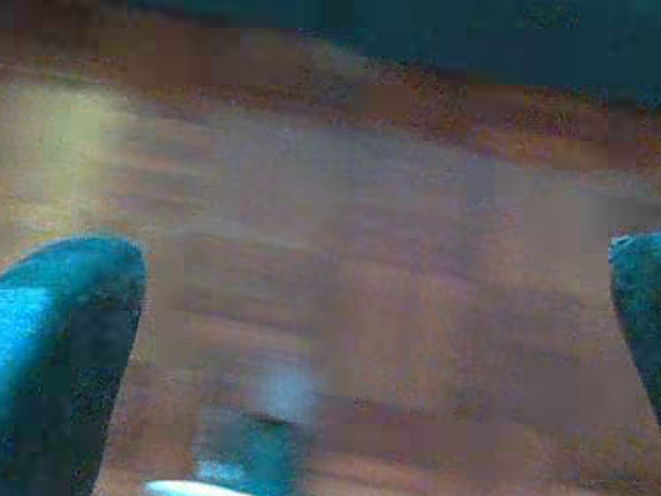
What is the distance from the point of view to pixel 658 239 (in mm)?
91

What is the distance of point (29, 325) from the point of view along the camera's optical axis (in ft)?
0.228

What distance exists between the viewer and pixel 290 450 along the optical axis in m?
0.634

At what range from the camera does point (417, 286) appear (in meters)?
0.673

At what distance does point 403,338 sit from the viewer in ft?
2.180

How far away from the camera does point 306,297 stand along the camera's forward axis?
2.196 feet

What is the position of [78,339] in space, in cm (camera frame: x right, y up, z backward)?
(-2.7, -1.0, -7.8)

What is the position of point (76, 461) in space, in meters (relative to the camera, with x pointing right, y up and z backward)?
(-0.029, -0.024, -0.081)

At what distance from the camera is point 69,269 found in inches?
3.24

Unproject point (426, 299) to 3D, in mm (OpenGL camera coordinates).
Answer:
(92, -49, -671)

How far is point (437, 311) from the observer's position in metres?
0.670

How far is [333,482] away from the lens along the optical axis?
0.650 m
